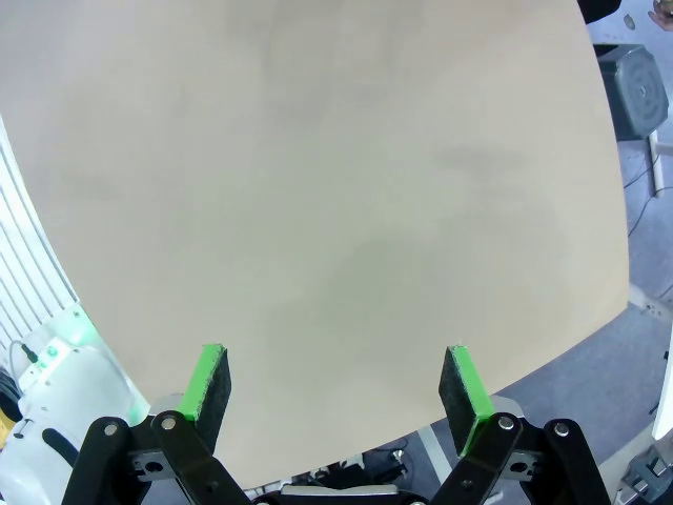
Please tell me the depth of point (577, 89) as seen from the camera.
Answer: 31.6 centimeters.
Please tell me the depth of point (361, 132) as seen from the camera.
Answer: 30.4 centimeters.
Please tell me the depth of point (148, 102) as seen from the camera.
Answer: 26.8 centimeters.
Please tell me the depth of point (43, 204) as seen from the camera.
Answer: 27.6 centimeters.
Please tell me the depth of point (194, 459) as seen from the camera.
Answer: 7.5 centimeters.
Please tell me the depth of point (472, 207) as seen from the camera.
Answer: 34.0 centimeters.
